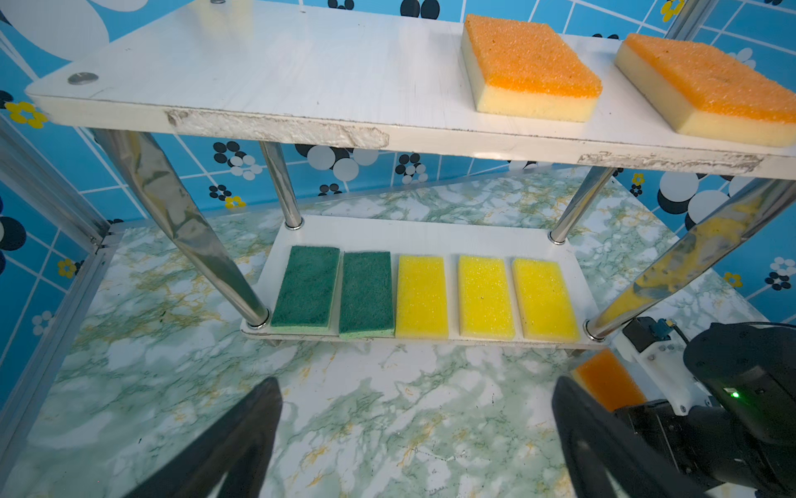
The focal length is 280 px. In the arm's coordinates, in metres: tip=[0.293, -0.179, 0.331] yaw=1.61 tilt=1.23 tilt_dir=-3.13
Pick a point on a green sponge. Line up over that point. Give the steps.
Green sponge: pixel (366, 299)
Where the gripper would land: (387, 479)
Offset right in the image ~ -0.040 m
Offset up in the image ~ 0.167 m
Image right, in the arm's axes = (cos(yaw), sin(yaw)) = (cos(1.61), sin(1.61)) = (-0.039, 0.999)
Image up, in the arm's axes = (-sin(yaw), cos(yaw)) = (-0.999, -0.039)
Move = offset right * image right + offset up * image up = -0.040 * (-0.039, 0.999) + 0.167 * (-0.999, -0.039) = (-0.165, -0.046) m
Goal = tip + move = (0.293, -0.179) + (-0.165, -0.046) = (0.128, -0.225) m
Distance to move = sqrt((-0.165)**2 + (-0.046)**2) = 0.171 m
Lined up already (within 0.02 m)? 0.171 >= 0.02, so no
